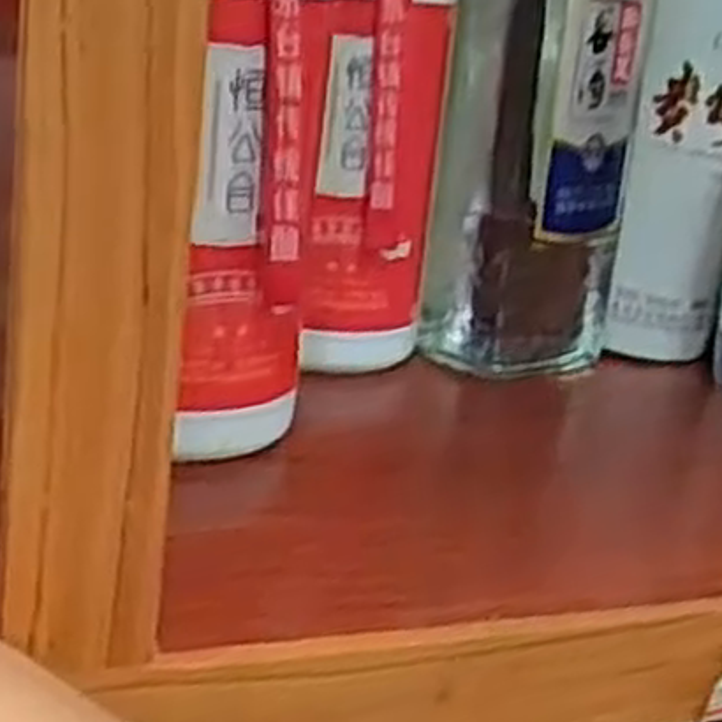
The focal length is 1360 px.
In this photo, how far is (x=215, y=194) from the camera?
36.7cm

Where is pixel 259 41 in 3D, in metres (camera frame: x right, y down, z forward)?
(-0.027, -0.084, 0.357)

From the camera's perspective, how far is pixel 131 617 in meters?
0.279

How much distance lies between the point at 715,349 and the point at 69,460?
33.6 centimetres

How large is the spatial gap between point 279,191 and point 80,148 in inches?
5.05

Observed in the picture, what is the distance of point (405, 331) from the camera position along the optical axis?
1.696 ft

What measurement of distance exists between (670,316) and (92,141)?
0.359 meters

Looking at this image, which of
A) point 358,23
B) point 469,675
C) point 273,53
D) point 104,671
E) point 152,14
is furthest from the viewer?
point 358,23

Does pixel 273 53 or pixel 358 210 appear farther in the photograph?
pixel 358 210

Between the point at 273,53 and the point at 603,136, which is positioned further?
the point at 603,136

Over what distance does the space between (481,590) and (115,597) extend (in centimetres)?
28.8

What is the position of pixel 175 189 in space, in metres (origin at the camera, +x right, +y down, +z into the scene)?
(-0.034, -0.032, 0.251)

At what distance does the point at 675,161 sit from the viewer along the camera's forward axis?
532 millimetres

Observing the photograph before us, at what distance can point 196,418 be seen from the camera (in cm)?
40.0

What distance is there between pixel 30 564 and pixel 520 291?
308 mm

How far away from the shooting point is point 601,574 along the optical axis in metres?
0.551

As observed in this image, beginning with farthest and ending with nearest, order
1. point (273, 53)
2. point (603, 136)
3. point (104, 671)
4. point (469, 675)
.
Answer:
point (603, 136)
point (273, 53)
point (469, 675)
point (104, 671)

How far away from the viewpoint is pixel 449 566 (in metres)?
0.536

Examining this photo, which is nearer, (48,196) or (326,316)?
(48,196)

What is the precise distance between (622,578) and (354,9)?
249 mm

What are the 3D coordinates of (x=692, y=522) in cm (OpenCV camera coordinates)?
(13.0, 6.3, 53.4)

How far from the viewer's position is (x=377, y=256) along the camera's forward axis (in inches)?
19.00

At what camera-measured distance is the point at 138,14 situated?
239 mm
